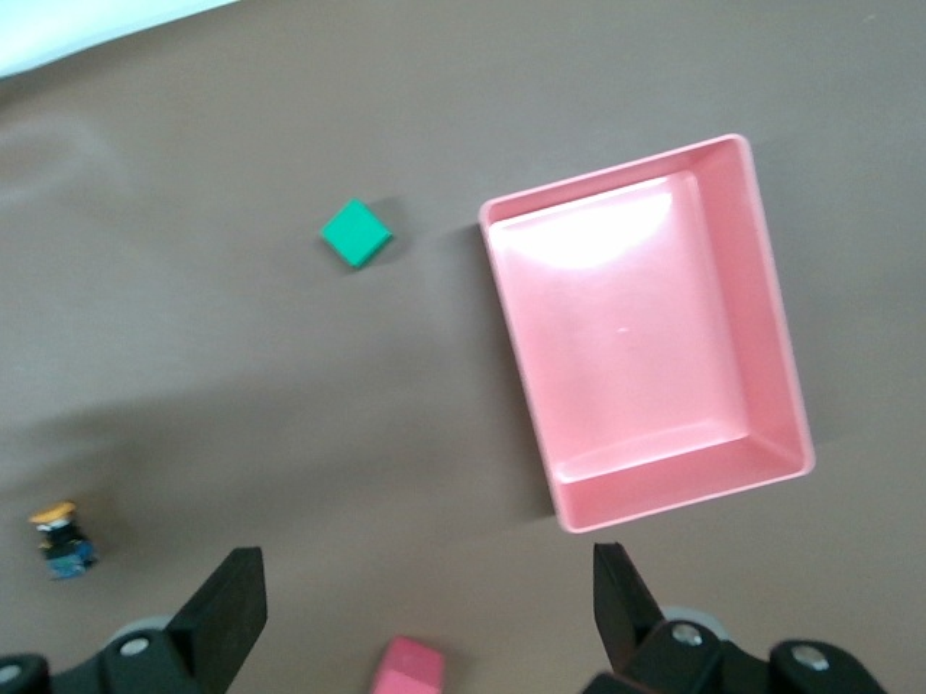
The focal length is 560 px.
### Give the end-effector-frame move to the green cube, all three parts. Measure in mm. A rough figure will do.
left by 94 / up by 129 / forward by 400

